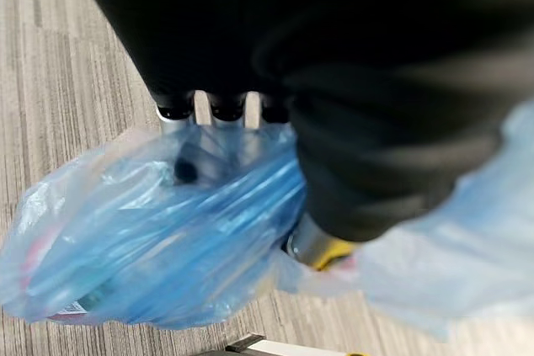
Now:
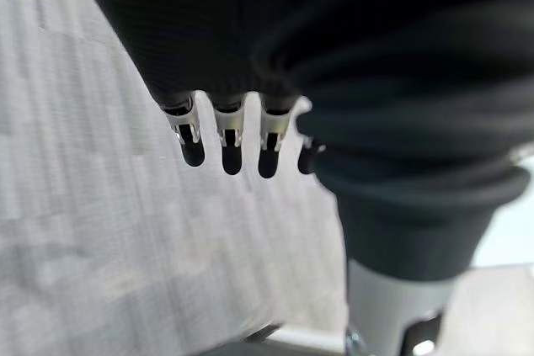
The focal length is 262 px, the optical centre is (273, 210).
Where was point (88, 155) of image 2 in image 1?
[69, 147]
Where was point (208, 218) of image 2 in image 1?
hidden
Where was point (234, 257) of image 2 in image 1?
hidden
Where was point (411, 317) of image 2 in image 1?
moved
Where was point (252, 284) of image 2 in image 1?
hidden
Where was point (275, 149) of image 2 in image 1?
moved
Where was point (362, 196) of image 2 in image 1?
on the gripper
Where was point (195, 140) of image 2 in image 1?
on the gripper
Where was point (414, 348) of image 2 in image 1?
moved
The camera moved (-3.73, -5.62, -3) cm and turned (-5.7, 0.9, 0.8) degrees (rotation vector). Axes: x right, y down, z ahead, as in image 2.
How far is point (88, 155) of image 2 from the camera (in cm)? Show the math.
In image 1: (69, 147)
Lens distortion: small
With the camera's turn undone = (69, 147) rotated by (5.7, -0.9, -0.8) degrees = (55, 121)
Disparity in y = 121 - 155 = -34 px
Pixels from centre = 121 - 210 = -89 px
Depth = (focal length * move down - pixels from centre * move ahead) / disparity = (262 * (-5.62) - (-89) * (-3)) / (-34) = (-1472.44 - 267) / (-34) = -1739.44 / (-34) = 51.2 cm
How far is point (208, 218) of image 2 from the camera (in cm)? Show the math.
In image 1: hidden, so can't triangulate
Depth ~ 65.0 cm
